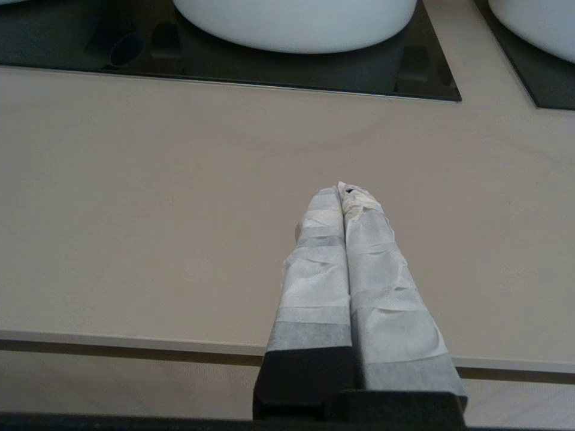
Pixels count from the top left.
> How far does pixel (387, 178) lie from the point of view of this shot? [millimetres] Answer in a sentence.
The distance between the lens and pixel (387, 178) is 320 mm.
> Estimate how far from the lens pixel (66, 228) is. [millimetres] Answer in a sentence.
The depth of pixel (66, 228) is 285 mm.
> Is pixel (499, 373) more remote from the camera than pixel (90, 200)?
Nope.
> Pixel (229, 35) is how far from the camera? [millimetres] Answer in a sentence.
Measured from the camera, pixel (229, 35) is 428 mm away.
> Between pixel (24, 95) and pixel (499, 373), what's the distance? [millimetres] Answer in a sentence.
The distance from pixel (24, 95) to pixel (499, 373) is 463 mm.
